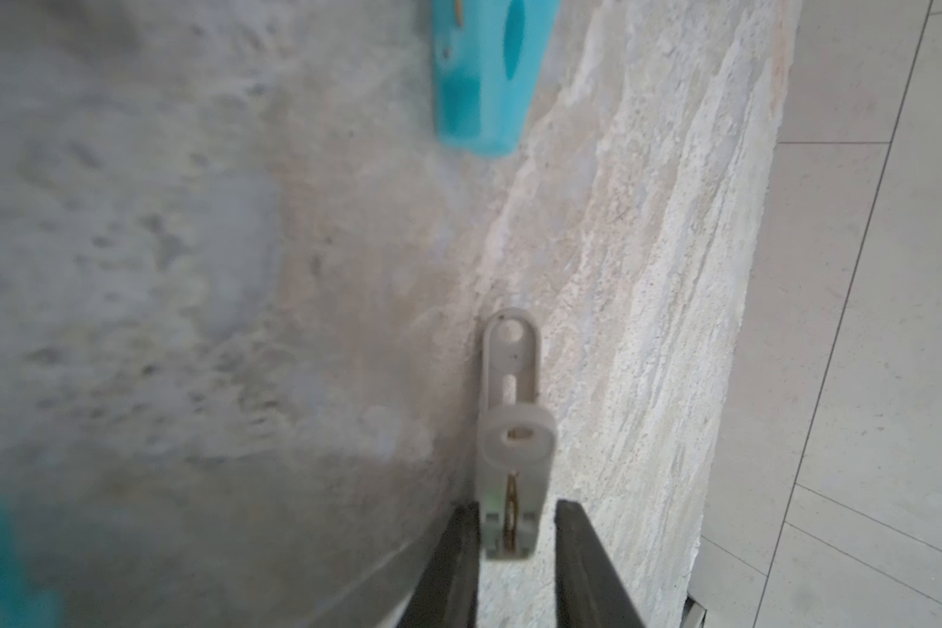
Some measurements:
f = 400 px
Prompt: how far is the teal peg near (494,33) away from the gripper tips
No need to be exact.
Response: Around 9 centimeters, I'd say.

